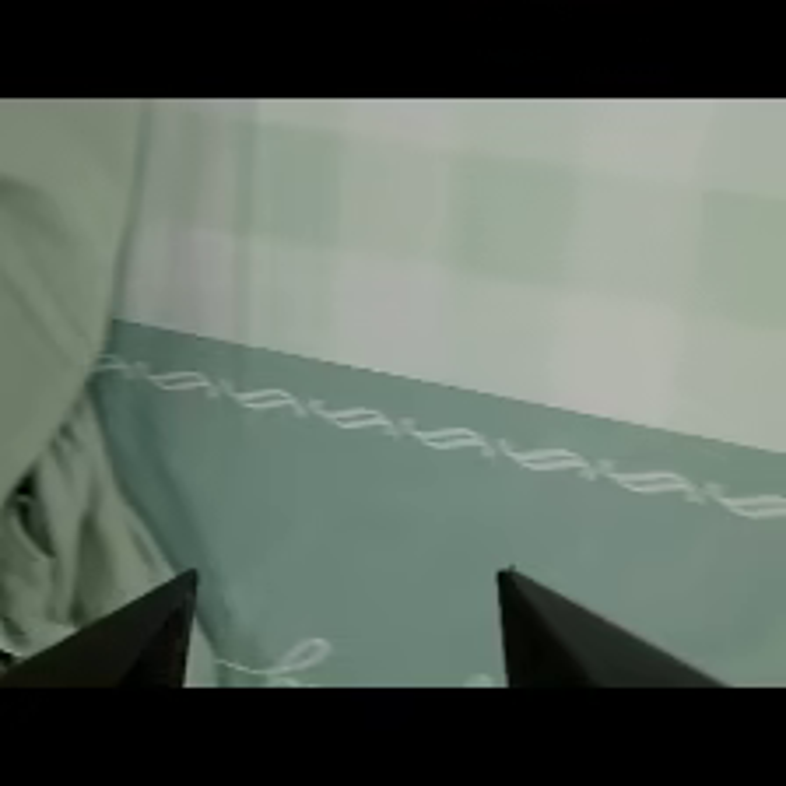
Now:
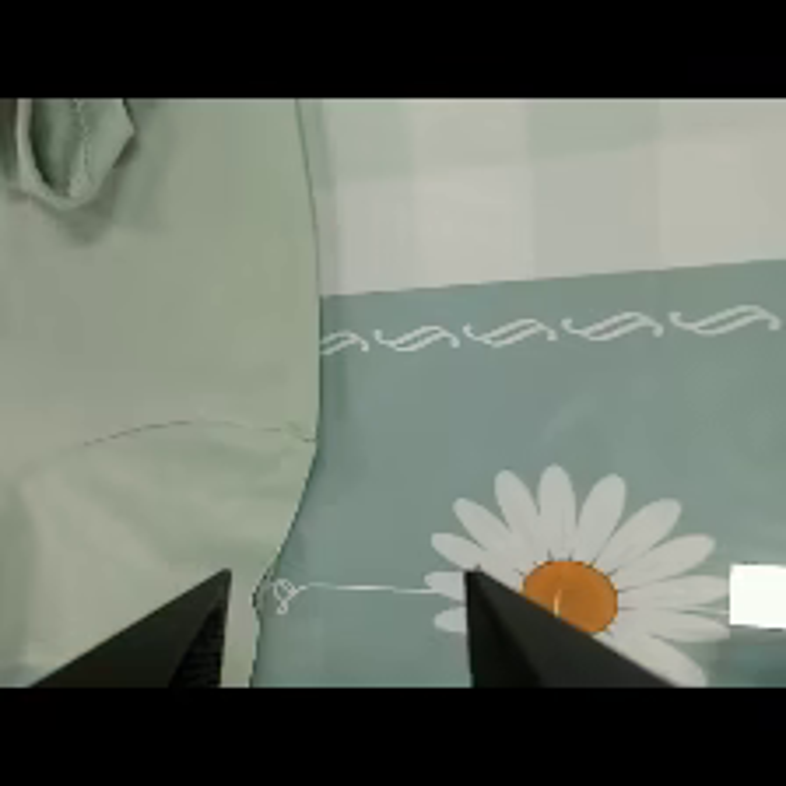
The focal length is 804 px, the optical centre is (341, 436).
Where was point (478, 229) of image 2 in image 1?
out of view
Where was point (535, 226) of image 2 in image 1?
out of view
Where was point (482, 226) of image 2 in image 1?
out of view
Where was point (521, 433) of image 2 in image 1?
out of view
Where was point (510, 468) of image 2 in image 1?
out of view
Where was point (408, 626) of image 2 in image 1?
out of view
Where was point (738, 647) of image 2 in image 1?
out of view
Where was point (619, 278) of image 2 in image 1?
out of view
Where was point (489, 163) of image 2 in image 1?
out of view
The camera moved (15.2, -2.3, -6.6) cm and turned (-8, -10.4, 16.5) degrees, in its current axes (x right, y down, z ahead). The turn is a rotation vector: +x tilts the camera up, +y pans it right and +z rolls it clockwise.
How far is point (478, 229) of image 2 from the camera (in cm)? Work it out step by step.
In image 1: out of view, so can't triangulate
Depth: about 30.1 cm
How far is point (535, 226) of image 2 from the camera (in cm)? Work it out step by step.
In image 1: out of view, so can't triangulate
Depth: about 29.4 cm
